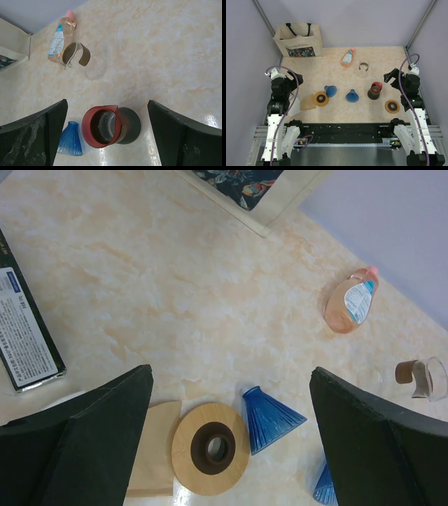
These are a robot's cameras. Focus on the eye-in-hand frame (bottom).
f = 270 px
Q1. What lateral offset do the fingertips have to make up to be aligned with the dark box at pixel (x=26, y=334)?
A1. 8.1 inches to the left.

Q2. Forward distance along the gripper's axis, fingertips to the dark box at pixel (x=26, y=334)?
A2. Approx. 3.8 inches.

